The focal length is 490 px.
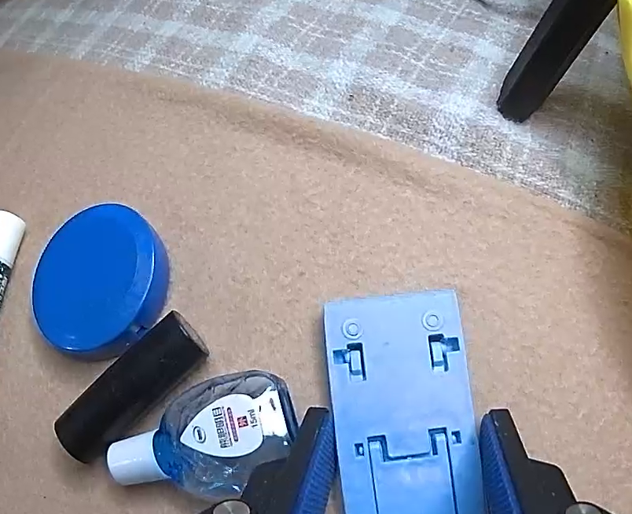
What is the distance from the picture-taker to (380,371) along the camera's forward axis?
121 millimetres

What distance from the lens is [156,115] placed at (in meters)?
0.18

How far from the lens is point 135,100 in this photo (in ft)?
0.62

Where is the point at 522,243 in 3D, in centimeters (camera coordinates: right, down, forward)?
(6.2, -0.5, 13.8)

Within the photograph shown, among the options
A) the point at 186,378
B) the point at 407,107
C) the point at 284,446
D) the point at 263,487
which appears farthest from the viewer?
the point at 407,107

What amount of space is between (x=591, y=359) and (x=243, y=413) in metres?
0.10

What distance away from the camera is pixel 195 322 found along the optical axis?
0.14 m

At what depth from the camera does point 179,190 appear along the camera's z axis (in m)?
0.16

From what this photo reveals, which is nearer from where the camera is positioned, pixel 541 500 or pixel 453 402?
pixel 541 500

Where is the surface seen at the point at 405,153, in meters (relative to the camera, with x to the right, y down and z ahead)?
(0.029, -0.035, 0.157)

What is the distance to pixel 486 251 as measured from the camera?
0.14 metres

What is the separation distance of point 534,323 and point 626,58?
8.1 centimetres

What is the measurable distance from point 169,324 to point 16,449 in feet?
0.26

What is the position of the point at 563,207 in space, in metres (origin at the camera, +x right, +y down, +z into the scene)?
(0.078, -0.017, 0.141)

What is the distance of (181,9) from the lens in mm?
215

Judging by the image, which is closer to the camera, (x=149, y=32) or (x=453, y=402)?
(x=453, y=402)

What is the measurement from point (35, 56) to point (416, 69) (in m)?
0.21

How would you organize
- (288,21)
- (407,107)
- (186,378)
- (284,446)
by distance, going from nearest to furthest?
(284,446) → (186,378) → (407,107) → (288,21)

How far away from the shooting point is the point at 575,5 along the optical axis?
12.3cm

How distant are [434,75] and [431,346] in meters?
0.11

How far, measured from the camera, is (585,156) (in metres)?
0.15

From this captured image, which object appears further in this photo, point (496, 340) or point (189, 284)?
point (189, 284)

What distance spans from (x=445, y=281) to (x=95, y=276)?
4.19 inches
